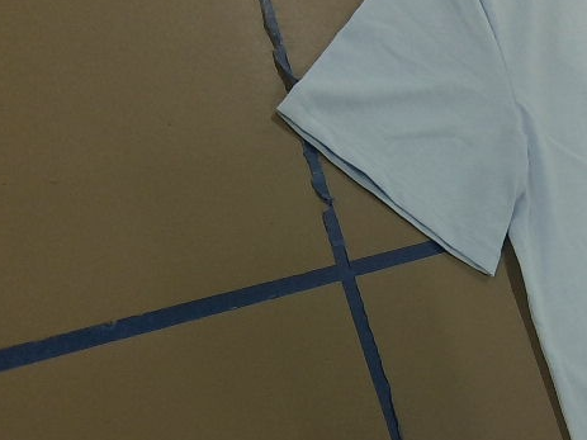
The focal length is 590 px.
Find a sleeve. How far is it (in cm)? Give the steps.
Position in the image: (406, 103)
Edge pixels: (349, 20), (527, 161)
Size in pixels = sqrt((527 - 349)**2 + (161 - 20)**2) = 227 px
Real size ~ 16.5 cm
Distance = focal length * real size / size in pixels = 590 * 16.5 / 227 = 42.9 cm
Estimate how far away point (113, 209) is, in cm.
30.4
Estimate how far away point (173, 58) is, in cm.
33.8
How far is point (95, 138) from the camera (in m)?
0.308
